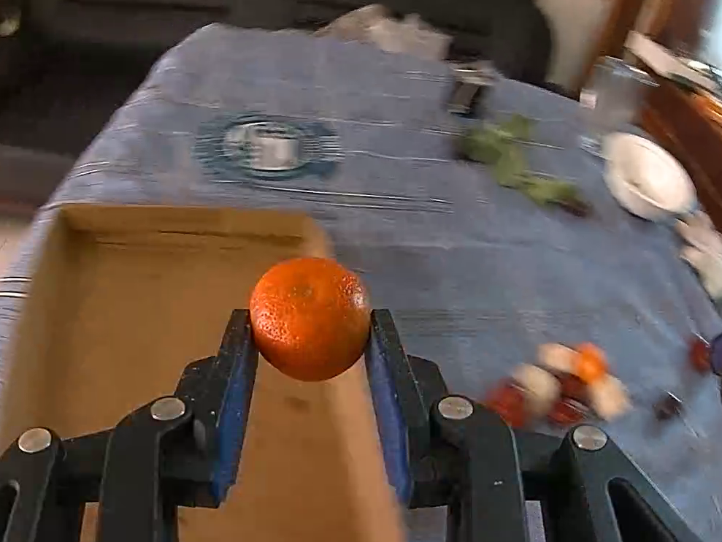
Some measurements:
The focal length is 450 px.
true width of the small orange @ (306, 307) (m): 0.030
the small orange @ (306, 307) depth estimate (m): 0.108
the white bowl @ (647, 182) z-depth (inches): 20.9
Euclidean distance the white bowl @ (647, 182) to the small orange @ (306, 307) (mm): 659
